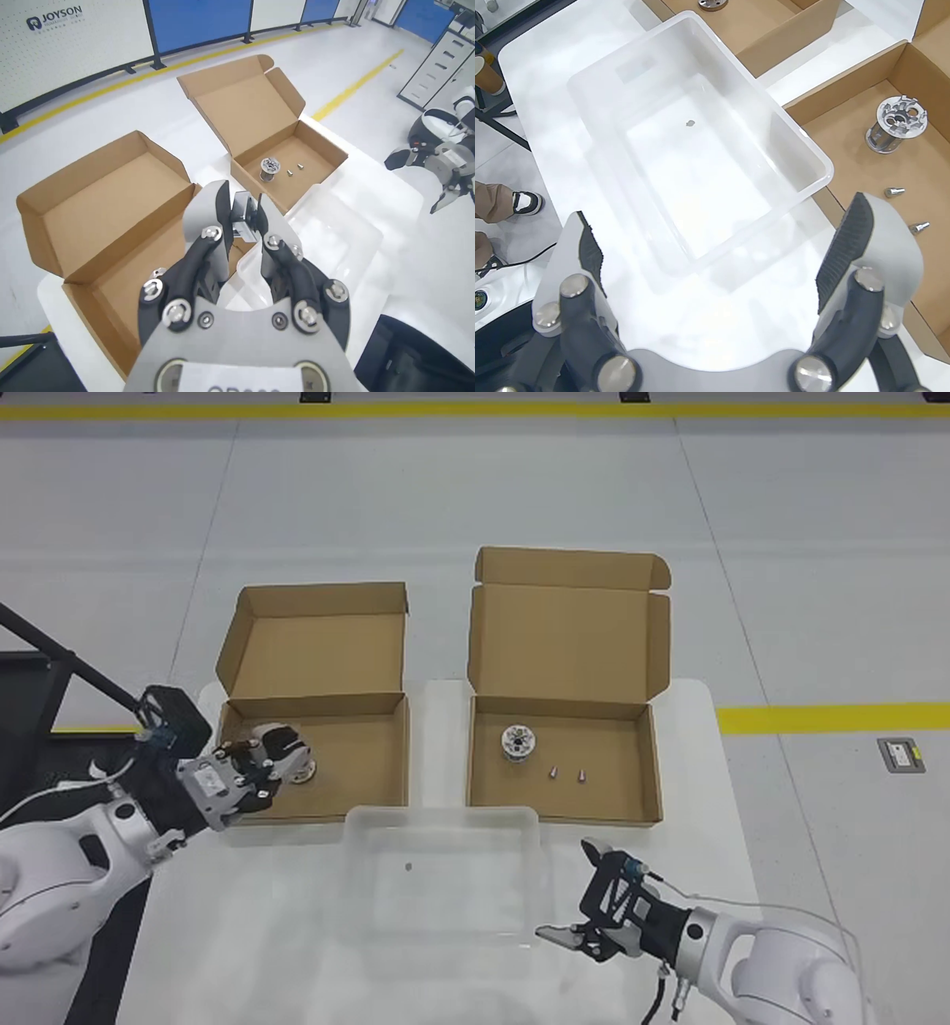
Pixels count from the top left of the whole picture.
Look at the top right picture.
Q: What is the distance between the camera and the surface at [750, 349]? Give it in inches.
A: approx. 12.0in
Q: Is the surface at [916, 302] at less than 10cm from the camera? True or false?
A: false
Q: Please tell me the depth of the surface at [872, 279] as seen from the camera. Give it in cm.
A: approx. 7.3cm
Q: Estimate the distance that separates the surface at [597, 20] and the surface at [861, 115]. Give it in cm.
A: approx. 52.0cm
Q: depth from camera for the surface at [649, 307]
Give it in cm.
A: approx. 33.5cm
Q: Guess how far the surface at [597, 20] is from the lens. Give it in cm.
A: approx. 50.1cm
